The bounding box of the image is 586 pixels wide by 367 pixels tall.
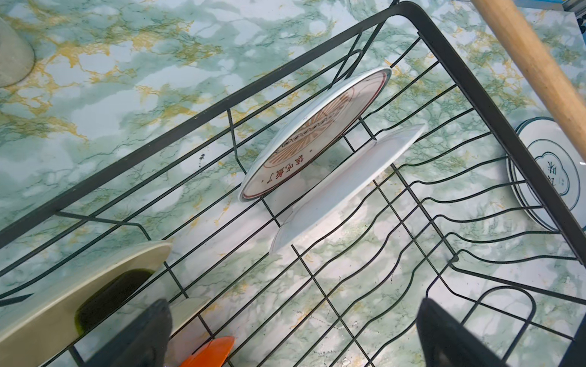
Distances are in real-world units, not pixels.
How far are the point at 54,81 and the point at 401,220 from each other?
46.0 centimetres

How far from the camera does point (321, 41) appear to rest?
1.222 ft

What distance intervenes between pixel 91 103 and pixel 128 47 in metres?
0.080

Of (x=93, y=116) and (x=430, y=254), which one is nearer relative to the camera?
(x=93, y=116)

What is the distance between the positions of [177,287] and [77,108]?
22.3 centimetres

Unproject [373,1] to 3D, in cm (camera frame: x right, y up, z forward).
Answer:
(13.6, 28.8, 40.8)

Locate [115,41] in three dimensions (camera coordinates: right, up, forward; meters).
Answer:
(-0.223, 0.167, 0.305)

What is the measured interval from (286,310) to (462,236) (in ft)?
0.835

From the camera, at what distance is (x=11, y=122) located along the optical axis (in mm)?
270

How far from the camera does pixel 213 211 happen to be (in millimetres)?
304

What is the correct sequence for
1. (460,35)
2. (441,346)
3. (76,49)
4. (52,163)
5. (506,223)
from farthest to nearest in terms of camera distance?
(460,35)
(506,223)
(76,49)
(52,163)
(441,346)

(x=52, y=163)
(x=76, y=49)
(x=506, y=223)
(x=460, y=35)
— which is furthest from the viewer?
(x=460, y=35)

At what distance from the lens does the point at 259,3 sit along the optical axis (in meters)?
0.359

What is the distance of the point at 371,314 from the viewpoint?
328 mm

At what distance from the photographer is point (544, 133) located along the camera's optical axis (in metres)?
0.431

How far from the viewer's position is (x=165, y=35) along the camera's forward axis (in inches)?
12.62

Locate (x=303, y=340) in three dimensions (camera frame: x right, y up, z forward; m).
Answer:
(0.013, -0.170, 0.306)

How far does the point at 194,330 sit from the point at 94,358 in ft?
0.796

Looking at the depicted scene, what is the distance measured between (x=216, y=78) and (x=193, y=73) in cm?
2.8

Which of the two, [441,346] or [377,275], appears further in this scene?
[377,275]

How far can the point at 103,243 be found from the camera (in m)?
0.275

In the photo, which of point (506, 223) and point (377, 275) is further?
point (506, 223)

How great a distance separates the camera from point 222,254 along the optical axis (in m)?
0.299
